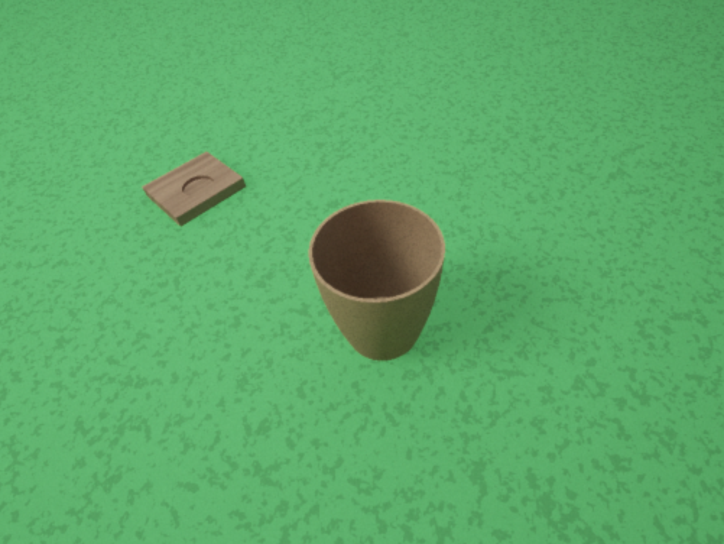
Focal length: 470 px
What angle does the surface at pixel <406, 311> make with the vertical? 4°
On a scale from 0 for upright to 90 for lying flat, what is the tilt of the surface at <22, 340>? 90°
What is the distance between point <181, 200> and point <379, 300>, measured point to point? 23 cm
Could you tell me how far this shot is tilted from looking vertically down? 39°
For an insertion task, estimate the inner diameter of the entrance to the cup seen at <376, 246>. 6 cm
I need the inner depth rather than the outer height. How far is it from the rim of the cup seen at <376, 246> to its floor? 7 cm
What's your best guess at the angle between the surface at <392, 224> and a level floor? 86°
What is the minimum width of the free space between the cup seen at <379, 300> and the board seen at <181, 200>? 15 cm
